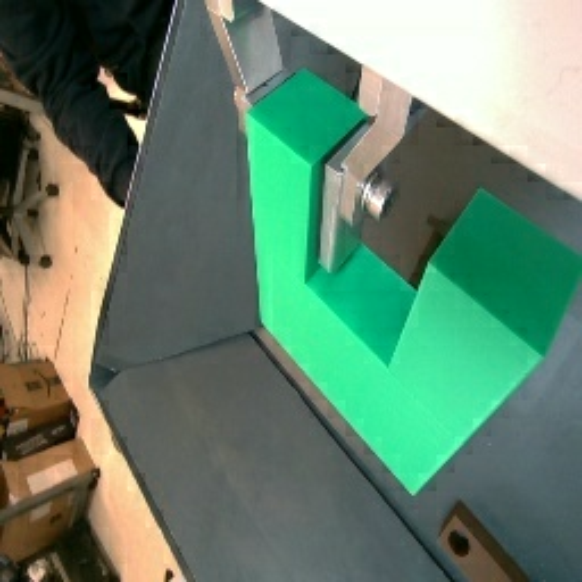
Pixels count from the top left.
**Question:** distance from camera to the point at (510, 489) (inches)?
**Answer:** The camera is 13.6 inches from the point at (510, 489).

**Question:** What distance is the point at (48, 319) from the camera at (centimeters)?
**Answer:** Around 240.8 centimeters.

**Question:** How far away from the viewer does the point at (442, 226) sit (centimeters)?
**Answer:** Somewhere near 37.4 centimeters.

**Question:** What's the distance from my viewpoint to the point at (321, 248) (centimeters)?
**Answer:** I'd estimate 13.2 centimeters.

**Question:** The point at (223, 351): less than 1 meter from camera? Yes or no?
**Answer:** Yes.

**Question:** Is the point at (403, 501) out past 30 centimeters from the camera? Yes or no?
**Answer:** Yes.

